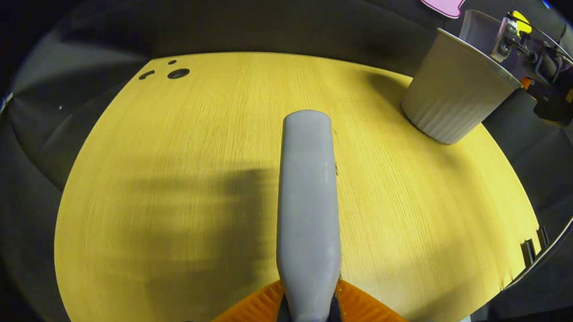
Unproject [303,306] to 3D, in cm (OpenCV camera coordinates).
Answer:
(0.6, 8.0, 8.3)

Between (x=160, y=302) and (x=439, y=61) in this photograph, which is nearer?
(x=160, y=302)

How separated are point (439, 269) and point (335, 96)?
0.389m

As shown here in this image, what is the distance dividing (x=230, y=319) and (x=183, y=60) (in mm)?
584

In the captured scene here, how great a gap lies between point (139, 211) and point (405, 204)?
0.356 meters

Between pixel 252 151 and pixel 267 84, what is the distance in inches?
7.65

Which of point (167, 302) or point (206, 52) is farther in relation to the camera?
point (206, 52)

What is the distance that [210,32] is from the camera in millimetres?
424

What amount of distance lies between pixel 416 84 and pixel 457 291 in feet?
1.437

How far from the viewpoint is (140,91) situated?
0.361m

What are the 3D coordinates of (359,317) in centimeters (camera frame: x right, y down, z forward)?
(3.4, 8.7, 7.5)

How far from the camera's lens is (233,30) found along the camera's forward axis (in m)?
0.429

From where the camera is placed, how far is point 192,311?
0.499ft

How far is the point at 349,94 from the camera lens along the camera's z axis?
42.3cm

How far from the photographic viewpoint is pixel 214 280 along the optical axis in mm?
180

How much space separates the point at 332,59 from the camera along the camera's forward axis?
1.748 feet

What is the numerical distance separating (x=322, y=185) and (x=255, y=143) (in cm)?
19.9

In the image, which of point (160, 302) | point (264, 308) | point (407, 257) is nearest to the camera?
point (264, 308)

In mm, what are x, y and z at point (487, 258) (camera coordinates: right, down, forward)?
(346, 183, 211)

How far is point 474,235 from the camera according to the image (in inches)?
9.45

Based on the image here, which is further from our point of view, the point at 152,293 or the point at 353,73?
the point at 353,73

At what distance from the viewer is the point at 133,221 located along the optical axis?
204mm

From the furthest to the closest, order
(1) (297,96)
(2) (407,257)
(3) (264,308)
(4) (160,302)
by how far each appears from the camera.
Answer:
(1) (297,96)
(2) (407,257)
(4) (160,302)
(3) (264,308)
